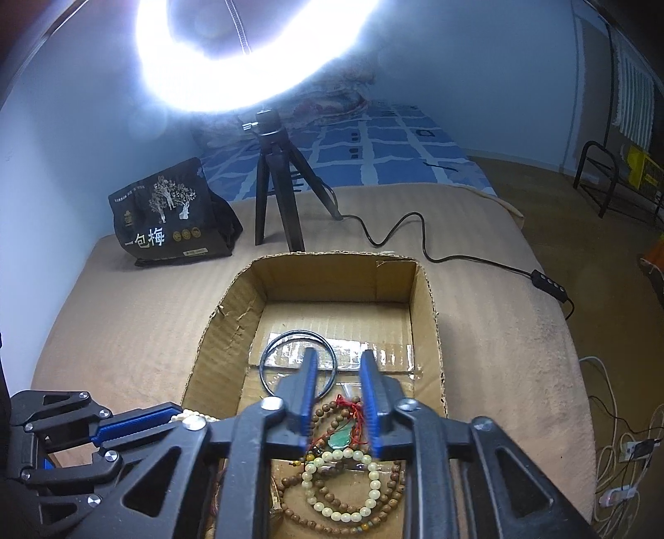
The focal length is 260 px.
Q: distance between the open cardboard box at (332, 255) and the black snack bag at (165, 216)?
(a) 15.9 cm
(b) 9.0 cm
(c) 28.2 cm

c

Can you tell if the black snack bag at (165, 216) is more than 60 cm away from the camera?
(a) No
(b) Yes

a

Find the depth of the open cardboard box at (332, 255).
(a) 93.3 cm
(b) 22.8 cm
(c) 46.1 cm
(d) 11.3 cm

b

Pixel (510, 125) vs the controller at (547, 282): is the first one farther from the camera?
(a) No
(b) Yes

b

How far back from the lens is pixel (303, 338)?
(a) 23.8 cm
(b) 49.7 cm
(c) 103.6 cm

a

distance from camera to pixel (508, 117)?
(a) 849.0 cm
(b) 418.5 cm
(c) 206.3 cm
(d) 101.7 cm

d

Is the gap between the camera and pixel (195, 262) smaller than 28 cm?
(a) Yes
(b) No

b

